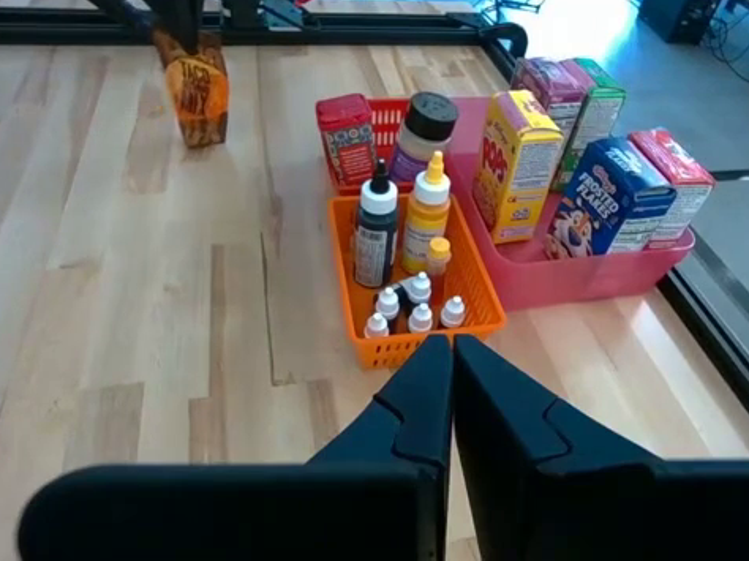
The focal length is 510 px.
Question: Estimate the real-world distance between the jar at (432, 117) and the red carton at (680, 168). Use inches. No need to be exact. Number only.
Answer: 8

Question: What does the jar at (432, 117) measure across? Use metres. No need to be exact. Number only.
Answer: 0.04

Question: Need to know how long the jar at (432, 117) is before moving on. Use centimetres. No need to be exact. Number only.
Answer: 8

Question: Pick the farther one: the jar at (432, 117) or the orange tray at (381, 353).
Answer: jar

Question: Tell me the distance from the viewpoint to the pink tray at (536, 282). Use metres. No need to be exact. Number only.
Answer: 0.42

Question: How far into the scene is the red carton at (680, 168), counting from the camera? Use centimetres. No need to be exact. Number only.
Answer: 40

